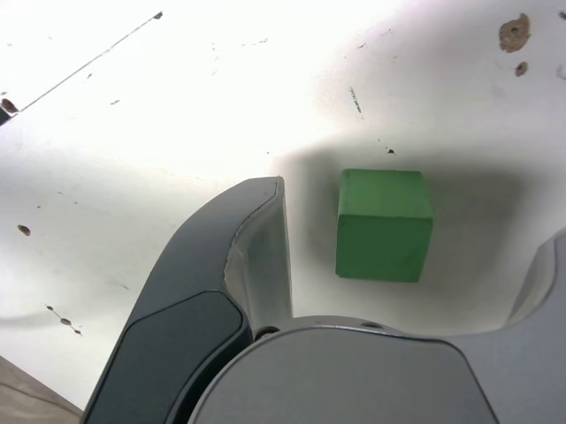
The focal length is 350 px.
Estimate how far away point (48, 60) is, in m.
0.173
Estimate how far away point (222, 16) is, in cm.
14.7
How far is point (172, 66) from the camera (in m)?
0.164
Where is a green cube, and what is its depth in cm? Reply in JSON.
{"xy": [384, 211], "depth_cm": 15.1}
